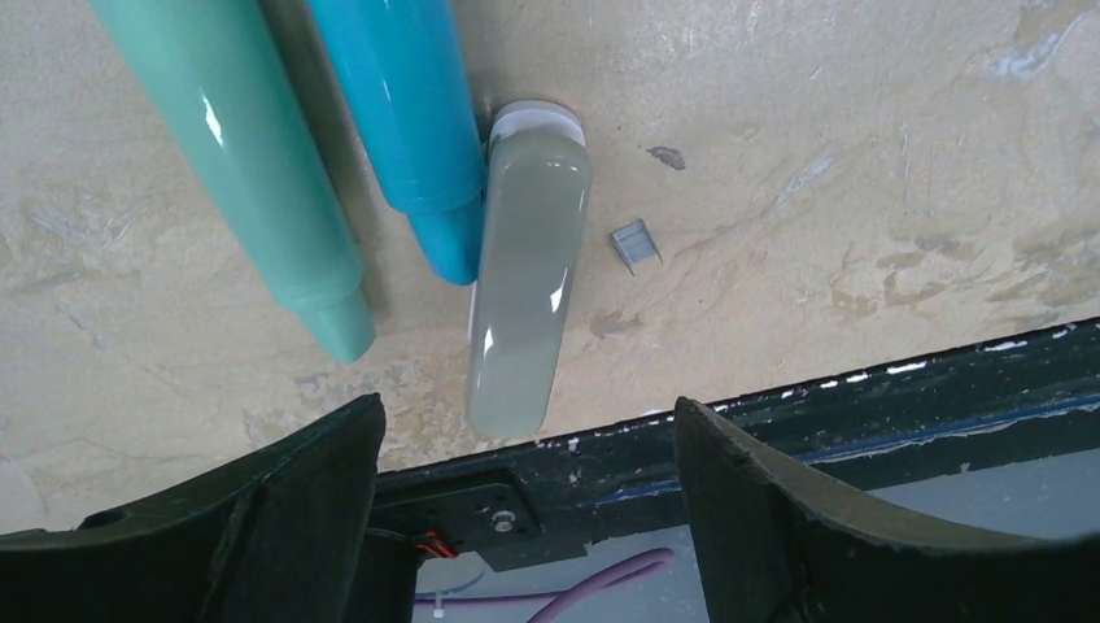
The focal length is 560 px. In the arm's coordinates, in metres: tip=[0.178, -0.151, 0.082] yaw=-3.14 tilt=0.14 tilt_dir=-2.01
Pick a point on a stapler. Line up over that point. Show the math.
Stapler: pixel (526, 278)
Going straight down, the gripper lands at: (526, 333)
Gap right in the picture ≈ 0.000 m
Gap up in the picture ≈ 0.018 m
Picture right, in the arm's axes = (cos(yaw), sin(yaw)) = (cos(-3.14), sin(-3.14)) = (-1.000, -0.002)
Picture up, in the arm's axes = (-sin(yaw), cos(yaw)) = (0.002, -1.000)
Move = gap right × picture right + gap up × picture up = 0.000 × (-1.000, -0.002) + 0.018 × (0.002, -1.000) = (0.000, -0.018) m
Target = tip + move = (0.178, -0.151) + (0.000, -0.018) = (0.178, -0.169) m
Length of the move = √(0.000² + (-0.018)²) = 0.018 m
Already lined up (within 0.02 m)? 0.018 < 0.02, so yes
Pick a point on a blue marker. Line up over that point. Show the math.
Blue marker: pixel (404, 117)
Going straight down, the gripper lands at: (526, 333)
Gap right in the picture ≈ -0.029 m
Gap up in the picture ≈ 0.061 m
Picture right, in the arm's axes = (cos(yaw), sin(yaw)) = (cos(-3.14), sin(-3.14)) = (-1.000, -0.002)
Picture up, in the arm's axes = (-sin(yaw), cos(yaw)) = (0.002, -1.000)
Move = gap right × picture right + gap up × picture up = -0.029 × (-1.000, -0.002) + 0.061 × (0.002, -1.000) = (0.029, -0.061) m
Target = tip + move = (0.178, -0.151) + (0.029, -0.061) = (0.207, -0.212) m
Length of the move = √(0.029² + (-0.061)²) = 0.068 m
Already lined up (within 0.02 m)? 0.068 ≥ 0.02, so no
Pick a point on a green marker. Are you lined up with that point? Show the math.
Green marker: pixel (235, 170)
Going straight down, the gripper lands at: (526, 333)
Gap right in the picture ≈ -0.076 m
Gap up in the picture ≈ 0.047 m
Picture right, in the arm's axes = (cos(yaw), sin(yaw)) = (cos(-3.14), sin(-3.14)) = (-1.000, -0.002)
Picture up, in the arm's axes = (-sin(yaw), cos(yaw)) = (0.002, -1.000)
Move = gap right × picture right + gap up × picture up = -0.076 × (-1.000, -0.002) + 0.047 × (0.002, -1.000) = (0.076, -0.047) m
Target = tip + move = (0.178, -0.151) + (0.076, -0.047) = (0.254, -0.198) m
Length of the move = √(0.076² + (-0.047)²) = 0.089 m
Lined up (within 0.02 m)? 0.089 ≥ 0.02, so no
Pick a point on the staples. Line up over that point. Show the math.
Staples: pixel (633, 245)
Going straight down, the gripper lands at: (526, 333)
Gap right in the picture ≈ 0.041 m
Gap up in the picture ≈ -0.002 m
Picture right, in the arm's axes = (cos(yaw), sin(yaw)) = (cos(-3.14), sin(-3.14)) = (-1.000, -0.002)
Picture up, in the arm's axes = (-sin(yaw), cos(yaw)) = (0.002, -1.000)
Move = gap right × picture right + gap up × picture up = 0.041 × (-1.000, -0.002) + (-0.002) × (0.002, -1.000) = (-0.041, 0.002) m
Target = tip + move = (0.178, -0.151) + (-0.041, 0.002) = (0.137, -0.149) m
Length of the move = √((-0.041)² + 0.002²) = 0.041 m
Already lined up (within 0.02 m)? 0.041 ≥ 0.02, so no
